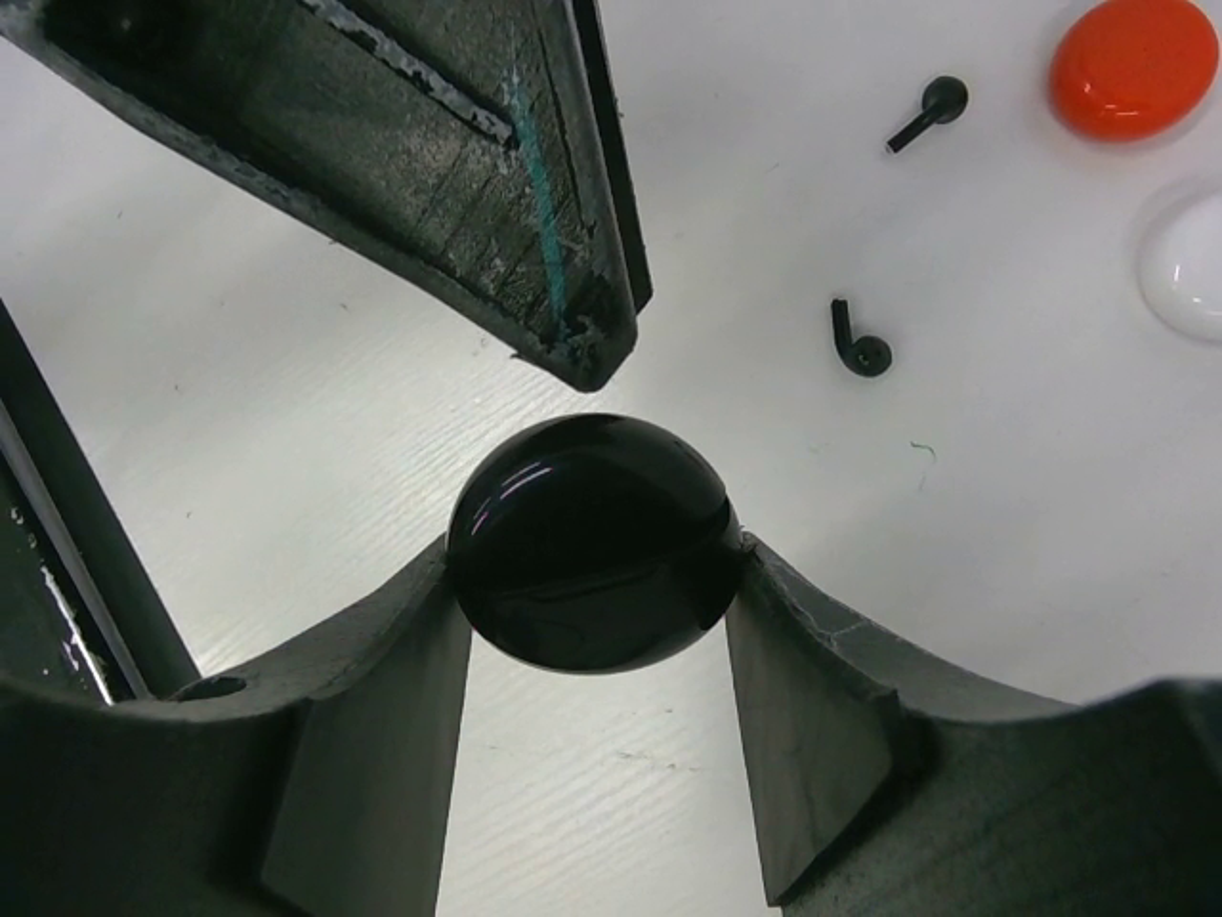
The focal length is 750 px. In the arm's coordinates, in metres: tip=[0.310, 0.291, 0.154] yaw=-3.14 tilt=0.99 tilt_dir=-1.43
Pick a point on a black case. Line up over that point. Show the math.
Black case: at (592, 545)
Spot straight below the gripper: (601, 545)
Gap right in the image ~ 0.006 m
Gap up in the image ~ 0.001 m
Image right, in the arm's axes = (cos(yaw), sin(yaw)) = (cos(-3.14), sin(-3.14)) = (-1.000, -0.002)
Image up, in the arm's axes = (-sin(yaw), cos(yaw)) = (0.002, -1.000)
Move = gap right * image right + gap up * image up = 0.006 * (-1.000, -0.002) + 0.001 * (0.002, -1.000) = (-0.006, -0.001) m
Goal = tip + move = (0.310, 0.291) + (-0.006, -0.001) = (0.304, 0.290) m
Distance to move = sqrt((-0.006)**2 + (-0.001)**2) = 0.006 m
Lined up already (within 0.02 m)? 0.006 < 0.02, so yes
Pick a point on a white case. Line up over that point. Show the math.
White case: at (1188, 268)
Spot straight below the gripper: (601, 545)
Gap right in the image ~ 0.173 m
Gap up in the image ~ 0.090 m
Image right, in the arm's axes = (cos(yaw), sin(yaw)) = (cos(-3.14), sin(-3.14)) = (-1.000, -0.002)
Image up, in the arm's axes = (-sin(yaw), cos(yaw)) = (0.002, -1.000)
Move = gap right * image right + gap up * image up = 0.173 * (-1.000, -0.002) + 0.090 * (0.002, -1.000) = (-0.173, -0.090) m
Goal = tip + move = (0.310, 0.291) + (-0.173, -0.090) = (0.137, 0.201) m
Distance to move = sqrt((-0.173)**2 + (-0.090)**2) = 0.195 m
Lined up already (within 0.02 m)? 0.195 >= 0.02, so no
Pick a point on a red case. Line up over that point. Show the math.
Red case: at (1133, 67)
Spot straight below the gripper: (601, 545)
Gap right in the image ~ 0.158 m
Gap up in the image ~ 0.160 m
Image right, in the arm's axes = (cos(yaw), sin(yaw)) = (cos(-3.14), sin(-3.14)) = (-1.000, -0.002)
Image up, in the arm's axes = (-sin(yaw), cos(yaw)) = (0.002, -1.000)
Move = gap right * image right + gap up * image up = 0.158 * (-1.000, -0.002) + 0.160 * (0.002, -1.000) = (-0.158, -0.160) m
Goal = tip + move = (0.310, 0.291) + (-0.158, -0.160) = (0.152, 0.131) m
Distance to move = sqrt((-0.158)**2 + (-0.160)**2) = 0.225 m
Lined up already (within 0.02 m)? 0.225 >= 0.02, so no
